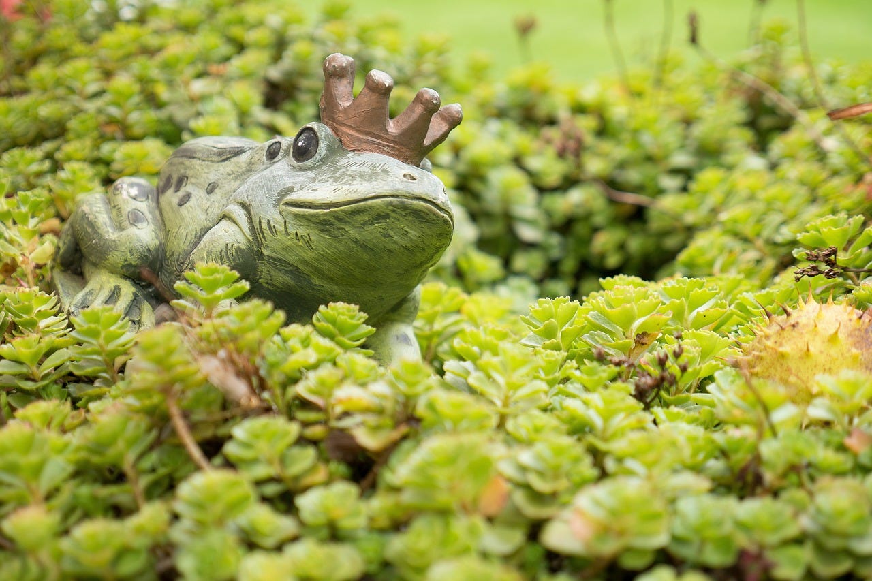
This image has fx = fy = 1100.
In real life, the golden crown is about 0.056 m long.
